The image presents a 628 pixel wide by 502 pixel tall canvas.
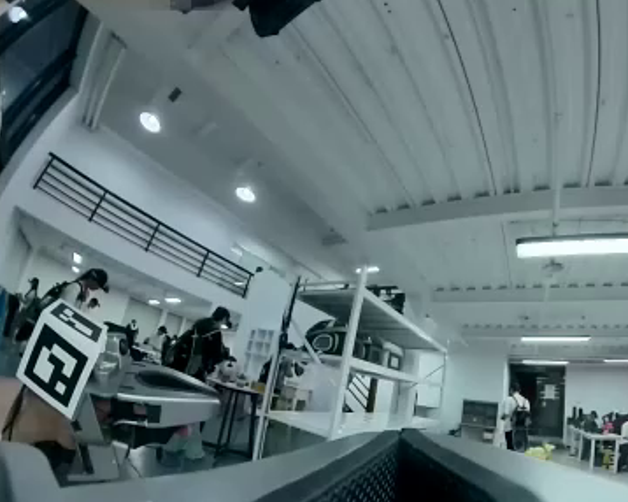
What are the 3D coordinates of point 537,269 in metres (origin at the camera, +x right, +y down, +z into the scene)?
(2.579, 0.119, 2.387)

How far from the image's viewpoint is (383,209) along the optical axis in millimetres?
2531

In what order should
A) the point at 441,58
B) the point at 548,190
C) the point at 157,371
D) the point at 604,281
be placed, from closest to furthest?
the point at 157,371 → the point at 441,58 → the point at 548,190 → the point at 604,281

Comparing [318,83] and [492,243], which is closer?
[318,83]

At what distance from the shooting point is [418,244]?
2.859m

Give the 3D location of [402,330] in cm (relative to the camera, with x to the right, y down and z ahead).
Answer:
(77.1, 71.0, 220.1)

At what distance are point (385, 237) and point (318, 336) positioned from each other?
155.2 centimetres

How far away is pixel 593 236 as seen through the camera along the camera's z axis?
126.8 centimetres

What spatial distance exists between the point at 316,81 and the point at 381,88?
0.415 metres

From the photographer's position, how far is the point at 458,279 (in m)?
3.246

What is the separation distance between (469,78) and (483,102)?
0.181 metres

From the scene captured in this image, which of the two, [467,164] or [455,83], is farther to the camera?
[467,164]

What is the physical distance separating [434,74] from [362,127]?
62.5 centimetres

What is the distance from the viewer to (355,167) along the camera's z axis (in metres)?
2.200

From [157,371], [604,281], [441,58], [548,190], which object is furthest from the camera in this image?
[604,281]

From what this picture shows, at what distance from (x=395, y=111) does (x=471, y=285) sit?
2730 mm

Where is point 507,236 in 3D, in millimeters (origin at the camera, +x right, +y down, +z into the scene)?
(1870, -221, 2171)

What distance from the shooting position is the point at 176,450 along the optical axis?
209.8cm

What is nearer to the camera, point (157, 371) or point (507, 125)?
point (157, 371)

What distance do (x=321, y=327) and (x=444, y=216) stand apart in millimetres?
1339

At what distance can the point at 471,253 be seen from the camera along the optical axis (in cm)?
264.5

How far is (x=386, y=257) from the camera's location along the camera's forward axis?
2924 millimetres

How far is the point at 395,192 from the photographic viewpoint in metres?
2.275
